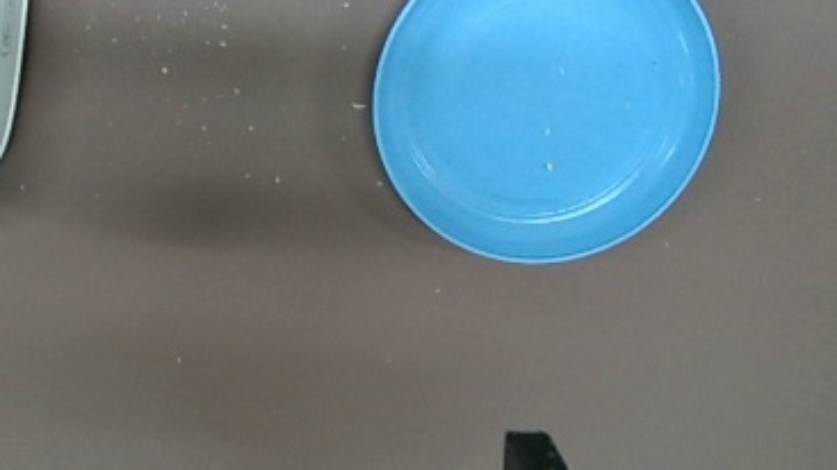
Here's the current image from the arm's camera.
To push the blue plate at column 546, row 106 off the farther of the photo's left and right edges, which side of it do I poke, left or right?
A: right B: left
A
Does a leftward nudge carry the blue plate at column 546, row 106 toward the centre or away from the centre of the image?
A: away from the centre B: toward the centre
B
